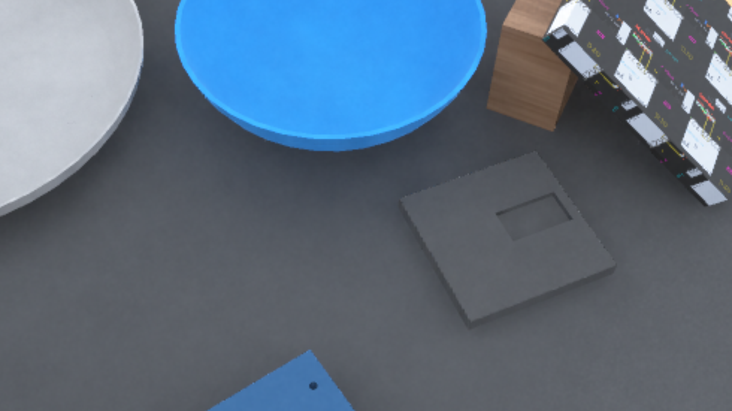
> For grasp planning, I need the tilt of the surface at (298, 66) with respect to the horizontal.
0°.
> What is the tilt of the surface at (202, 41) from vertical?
33°.
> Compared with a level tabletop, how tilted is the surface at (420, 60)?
35°.
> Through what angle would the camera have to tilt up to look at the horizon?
54°.
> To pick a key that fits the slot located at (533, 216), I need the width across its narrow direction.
2.1 cm.
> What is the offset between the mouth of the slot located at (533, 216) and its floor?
0.4 cm.
